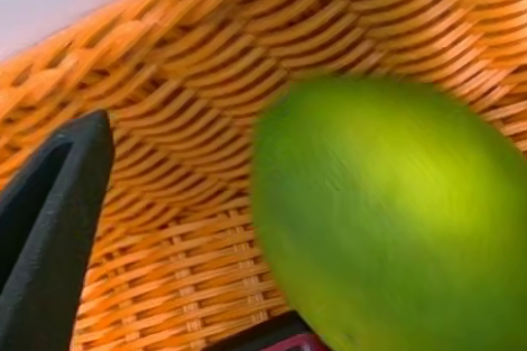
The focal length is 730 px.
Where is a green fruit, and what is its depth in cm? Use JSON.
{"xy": [410, 234], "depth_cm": 15.4}
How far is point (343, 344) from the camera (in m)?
0.168
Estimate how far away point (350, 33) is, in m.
0.184
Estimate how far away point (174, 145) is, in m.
0.215
